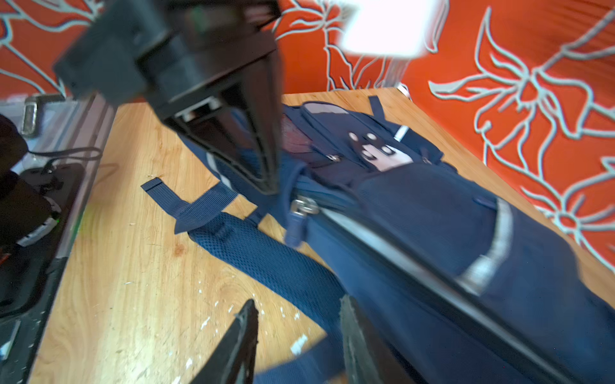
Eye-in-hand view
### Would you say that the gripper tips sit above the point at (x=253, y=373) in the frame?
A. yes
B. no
A

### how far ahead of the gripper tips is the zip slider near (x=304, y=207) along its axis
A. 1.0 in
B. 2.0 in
B

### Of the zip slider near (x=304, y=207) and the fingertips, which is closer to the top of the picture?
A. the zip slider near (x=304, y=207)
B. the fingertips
A

